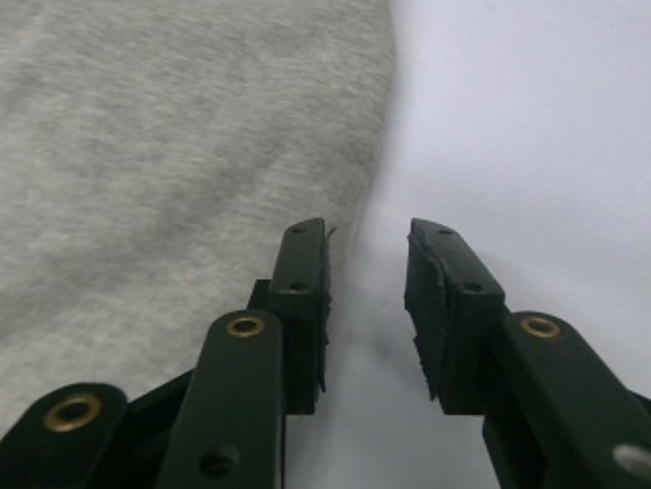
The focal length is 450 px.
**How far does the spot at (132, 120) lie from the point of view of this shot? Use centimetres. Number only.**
15.3

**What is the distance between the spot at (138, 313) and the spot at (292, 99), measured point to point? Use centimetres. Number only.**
8.2

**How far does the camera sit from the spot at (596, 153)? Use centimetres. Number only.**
13.3

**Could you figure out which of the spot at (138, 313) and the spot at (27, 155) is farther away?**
spot at (27, 155)

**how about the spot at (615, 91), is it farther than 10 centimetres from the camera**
yes

